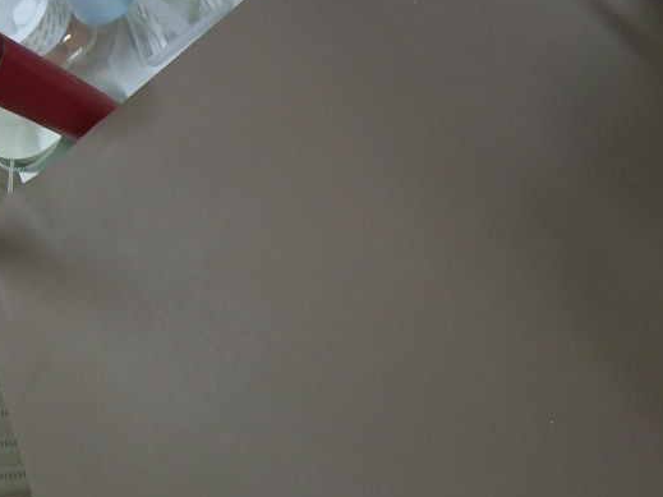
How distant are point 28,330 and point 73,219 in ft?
0.36

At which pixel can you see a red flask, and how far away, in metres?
[21,74], 0.553 metres

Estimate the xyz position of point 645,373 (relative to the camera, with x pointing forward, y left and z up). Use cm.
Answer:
(35.7, -19.1, -7.6)

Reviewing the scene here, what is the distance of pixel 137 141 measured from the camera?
1.861 feet

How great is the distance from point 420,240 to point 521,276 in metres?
0.08

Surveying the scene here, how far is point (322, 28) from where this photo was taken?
0.51 meters

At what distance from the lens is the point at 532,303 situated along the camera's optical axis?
39.2cm

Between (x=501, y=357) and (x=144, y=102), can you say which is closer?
(x=501, y=357)

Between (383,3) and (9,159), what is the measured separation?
46.0cm

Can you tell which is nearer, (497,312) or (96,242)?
(497,312)

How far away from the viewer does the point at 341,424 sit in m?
0.43

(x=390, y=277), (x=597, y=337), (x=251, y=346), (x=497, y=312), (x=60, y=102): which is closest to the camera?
(x=597, y=337)

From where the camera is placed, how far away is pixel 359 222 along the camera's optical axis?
456 mm

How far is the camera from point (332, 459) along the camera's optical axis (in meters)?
0.42

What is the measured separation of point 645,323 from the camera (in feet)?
1.19

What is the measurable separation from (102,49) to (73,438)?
47.2cm

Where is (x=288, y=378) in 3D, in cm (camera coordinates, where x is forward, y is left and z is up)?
(45.2, 3.2, -9.8)

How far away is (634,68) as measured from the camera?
397 mm
